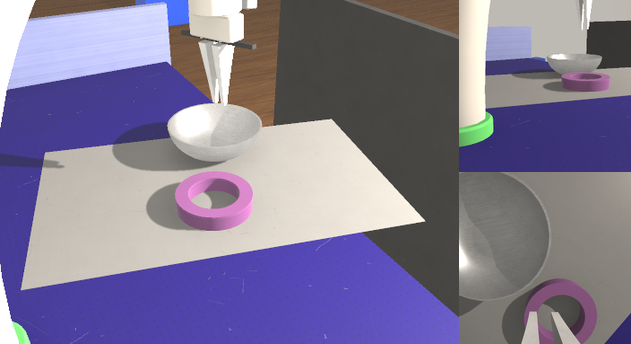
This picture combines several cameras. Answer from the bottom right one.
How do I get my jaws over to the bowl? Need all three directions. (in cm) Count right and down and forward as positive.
[-8.3, -6.6, +12.3]
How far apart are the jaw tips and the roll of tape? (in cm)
11.9
